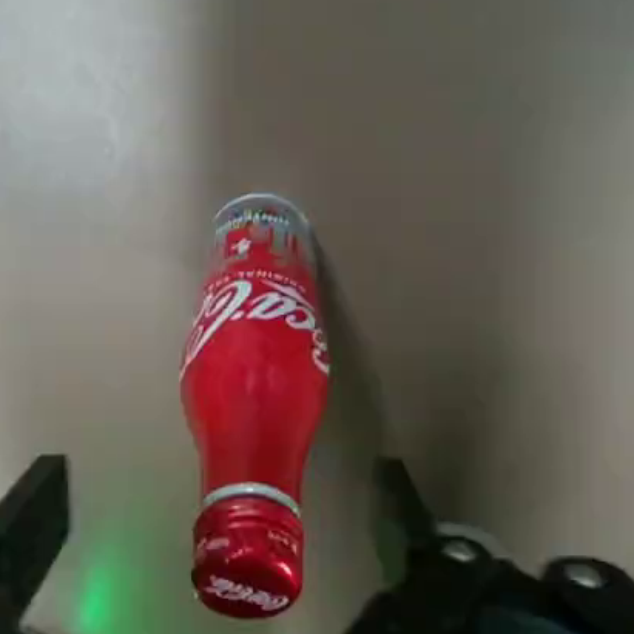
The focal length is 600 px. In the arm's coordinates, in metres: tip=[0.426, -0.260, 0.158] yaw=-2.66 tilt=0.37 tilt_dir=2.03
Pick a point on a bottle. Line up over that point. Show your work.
Bottle: at (253, 381)
Spot straight below the gripper: (229, 410)
Offset right in the image ≈ 0.007 m
Offset up in the image ≈ 0.002 m
Image right, in the arm's axes = (cos(yaw), sin(yaw)) = (cos(-2.66), sin(-2.66)) = (-0.886, -0.463)
Image up, in the arm's axes = (-sin(yaw), cos(yaw)) = (0.463, -0.886)
Move = offset right × image right + offset up × image up = 0.007 × (-0.886, -0.463) + 0.002 × (0.463, -0.886) = (-0.005, -0.005) m
Target = tip + move = (0.426, -0.260) + (-0.005, -0.005) = (0.421, -0.265) m
Length of the move = √((-0.005)² + (-0.005)²) = 0.007 m
Lined up before the move (within 0.02 m)? 0.007 < 0.02, so yes
